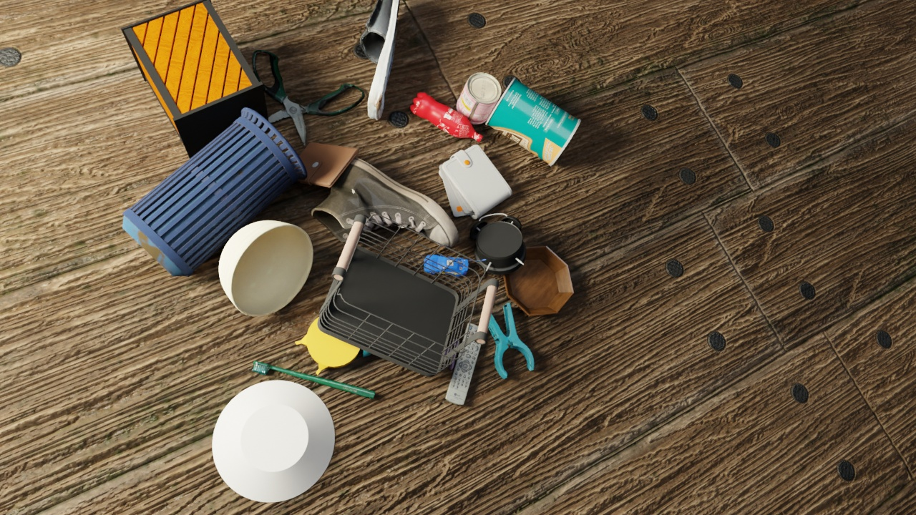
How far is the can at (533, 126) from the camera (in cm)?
121.1
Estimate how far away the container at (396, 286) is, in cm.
99.5
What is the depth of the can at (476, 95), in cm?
121.1
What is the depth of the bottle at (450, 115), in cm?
120.1
